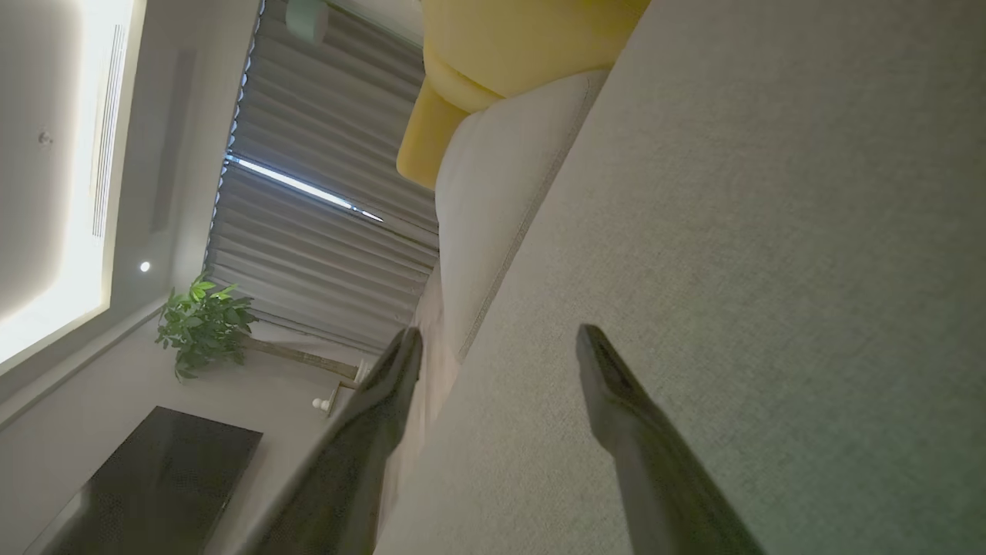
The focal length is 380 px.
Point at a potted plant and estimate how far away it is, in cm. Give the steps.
Pixel: (200, 323)
Edges: (170, 348), (250, 301)
Apparent size = √((250 − 170)² + (348 − 301)²) = 93 px
Real size ≈ 70.3 cm
Depth = focal length × real size / apparent size = 380 × 70.3 / 93 = 287.2 cm
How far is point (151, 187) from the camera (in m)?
2.899
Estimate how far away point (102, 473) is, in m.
1.986
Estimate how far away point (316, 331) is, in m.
4.030
